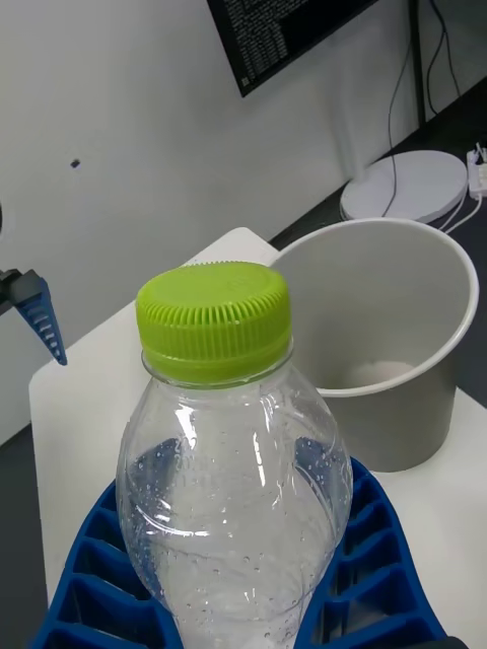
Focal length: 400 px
### How far does point (91,17) lie from the point of view of this shot? Reply in plain English.
1.26 m.

### How far does the dark monitor near (283,34) lie from the point of view of this shot? Reply in plain English.
1.27 m.

### How far does point (296,210) lie from the point of view of this shot? Reply in plain English.
2.07 m.

